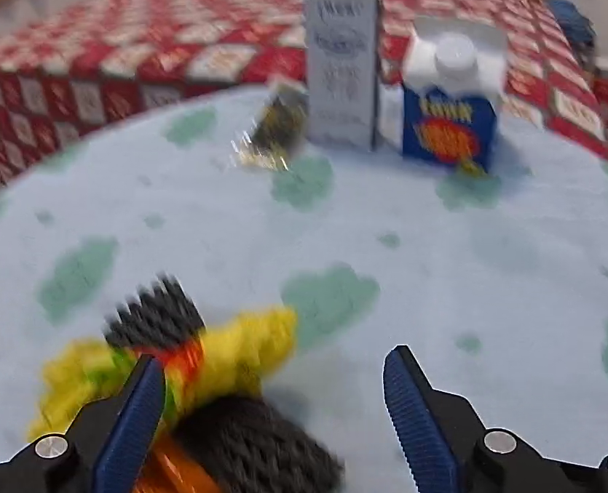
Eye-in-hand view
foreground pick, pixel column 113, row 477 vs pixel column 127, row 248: pixel column 113, row 477
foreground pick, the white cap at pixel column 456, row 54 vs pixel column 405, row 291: pixel column 405, row 291
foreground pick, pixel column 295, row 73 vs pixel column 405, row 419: pixel column 405, row 419
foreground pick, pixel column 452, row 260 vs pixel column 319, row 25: pixel column 452, row 260
